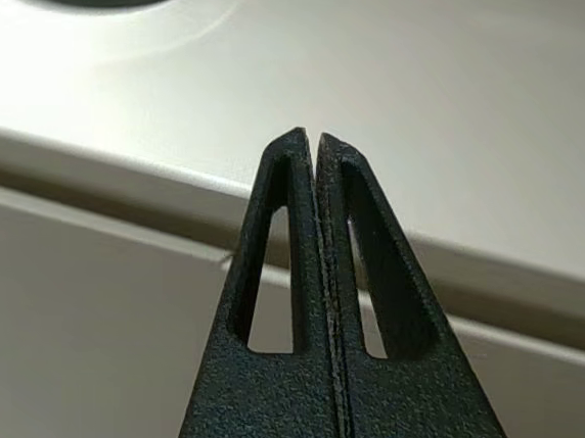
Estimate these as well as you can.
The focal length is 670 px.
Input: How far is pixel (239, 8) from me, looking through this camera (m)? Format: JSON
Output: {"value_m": 0.413}
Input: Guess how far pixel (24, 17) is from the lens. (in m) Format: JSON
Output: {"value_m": 0.388}
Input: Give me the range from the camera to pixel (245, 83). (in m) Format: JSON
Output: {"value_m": 0.361}
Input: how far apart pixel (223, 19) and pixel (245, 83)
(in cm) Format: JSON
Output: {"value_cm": 6.7}
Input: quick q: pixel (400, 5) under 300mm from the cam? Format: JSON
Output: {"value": false}
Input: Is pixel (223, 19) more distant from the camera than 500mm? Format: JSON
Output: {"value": false}
